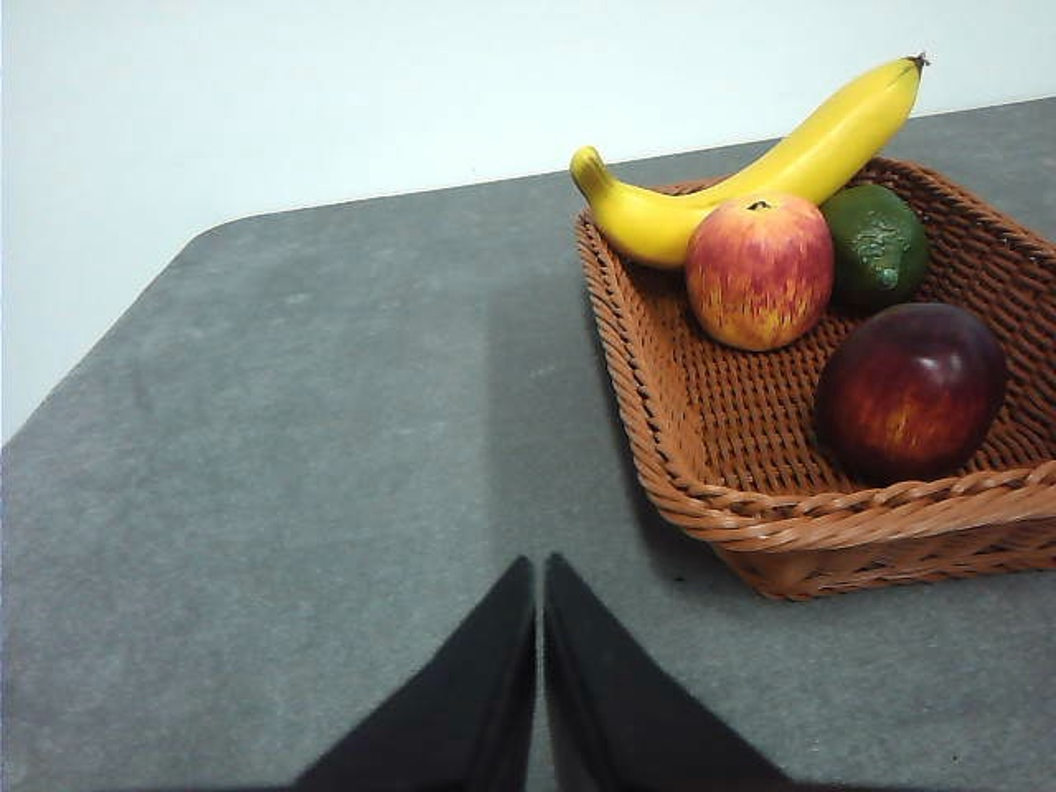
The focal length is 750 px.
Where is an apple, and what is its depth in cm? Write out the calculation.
Location: (759, 273)
Opposite edges: (759, 197), (759, 350)
Apparent size = 350 - 197 = 153 px
Physical size ≈ 7.3 cm
Distance from the camera = focal length * physical size / apparent size = 750 * 7.3 / 153 = 35.8 cm
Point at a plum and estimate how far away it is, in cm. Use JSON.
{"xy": [909, 391], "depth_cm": 25.7}
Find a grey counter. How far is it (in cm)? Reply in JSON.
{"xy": [329, 462], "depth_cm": 36.2}
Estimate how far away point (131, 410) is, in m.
0.430
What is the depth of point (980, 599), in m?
0.250
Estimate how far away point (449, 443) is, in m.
0.363
